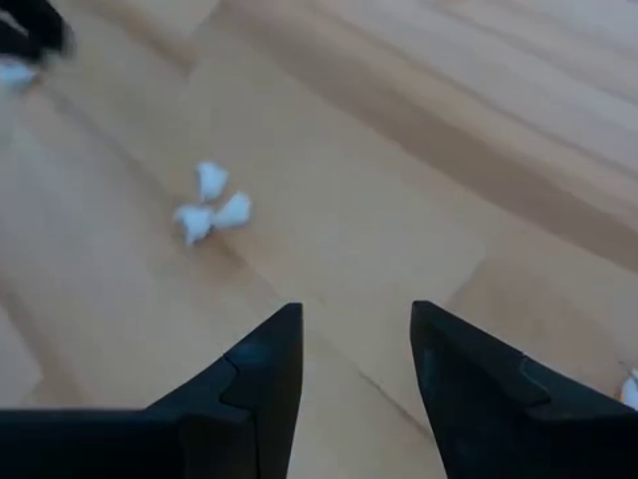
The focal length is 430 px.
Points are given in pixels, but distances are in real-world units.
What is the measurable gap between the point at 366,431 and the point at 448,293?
3.16 inches

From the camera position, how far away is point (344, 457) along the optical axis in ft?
0.688

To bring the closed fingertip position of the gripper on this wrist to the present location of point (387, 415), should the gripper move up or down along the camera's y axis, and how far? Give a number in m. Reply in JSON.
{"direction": "down", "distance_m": 0.067}

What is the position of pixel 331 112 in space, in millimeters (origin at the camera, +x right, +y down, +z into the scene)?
(8, -80, 272)

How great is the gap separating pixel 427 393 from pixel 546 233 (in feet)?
0.515

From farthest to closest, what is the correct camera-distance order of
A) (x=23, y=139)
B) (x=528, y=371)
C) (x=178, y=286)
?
(x=23, y=139)
(x=178, y=286)
(x=528, y=371)

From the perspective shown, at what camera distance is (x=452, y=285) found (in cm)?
22.1

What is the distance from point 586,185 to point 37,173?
0.368m

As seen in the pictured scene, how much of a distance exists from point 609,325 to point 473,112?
0.430 ft

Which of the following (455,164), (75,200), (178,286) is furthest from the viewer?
(75,200)

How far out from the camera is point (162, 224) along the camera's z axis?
281 millimetres

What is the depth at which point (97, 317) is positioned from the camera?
274mm

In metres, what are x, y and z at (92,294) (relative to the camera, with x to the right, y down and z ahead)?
(-0.148, 0.036, 0.280)

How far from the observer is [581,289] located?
0.205 metres

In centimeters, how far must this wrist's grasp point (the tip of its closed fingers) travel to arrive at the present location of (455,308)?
12.4

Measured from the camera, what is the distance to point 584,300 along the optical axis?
203 millimetres

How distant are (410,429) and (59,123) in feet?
1.097

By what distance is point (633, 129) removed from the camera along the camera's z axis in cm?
22.1

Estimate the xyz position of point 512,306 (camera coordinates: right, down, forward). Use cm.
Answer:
(9.5, 3.3, 21.1)

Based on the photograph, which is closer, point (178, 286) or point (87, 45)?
point (178, 286)

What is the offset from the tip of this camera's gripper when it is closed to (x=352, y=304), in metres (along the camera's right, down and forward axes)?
(0.007, 0.015, 0.123)

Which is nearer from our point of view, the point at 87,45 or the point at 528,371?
the point at 528,371

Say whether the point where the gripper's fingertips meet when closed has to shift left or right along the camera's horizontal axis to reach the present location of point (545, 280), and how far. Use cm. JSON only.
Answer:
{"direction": "right", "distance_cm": 10.0}

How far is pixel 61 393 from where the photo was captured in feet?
0.866

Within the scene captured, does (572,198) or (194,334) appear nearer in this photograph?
(572,198)

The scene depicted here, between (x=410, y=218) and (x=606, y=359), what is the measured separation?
0.371 ft

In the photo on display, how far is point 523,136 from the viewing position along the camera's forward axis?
235 mm
